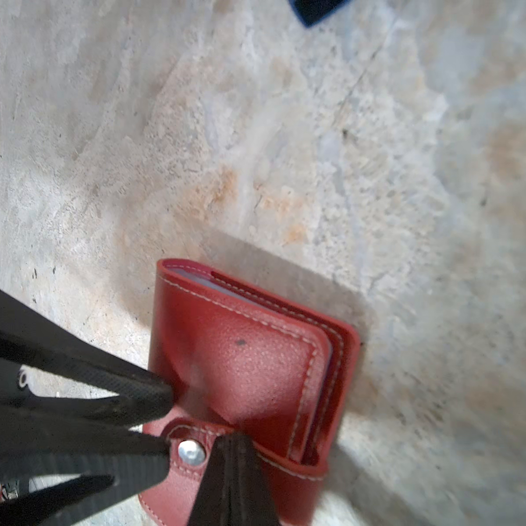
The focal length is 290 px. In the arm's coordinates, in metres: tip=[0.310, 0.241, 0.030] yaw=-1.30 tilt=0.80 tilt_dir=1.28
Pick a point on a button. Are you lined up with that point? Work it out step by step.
Button: at (190, 453)
Spot straight below the gripper: (263, 426)
Offset right in the picture ≈ -0.012 m
Offset up in the picture ≈ -0.002 m
Picture right, in the arm's axes = (cos(yaw), sin(yaw)) = (cos(-1.30), sin(-1.30)) = (0.267, -0.964)
Picture up, in the arm's axes = (-sin(yaw), cos(yaw)) = (0.964, 0.267)
Move = offset right * picture right + offset up * picture up = -0.012 * (0.267, -0.964) + (-0.002) * (0.964, 0.267) = (-0.005, 0.011) m
Target = tip + move = (0.310, 0.241) + (-0.005, 0.011) = (0.305, 0.252) m
Distance to move = sqrt((-0.005)^2 + 0.011^2) = 0.012 m
Lined up (within 0.02 m)? 0.012 < 0.02, so yes
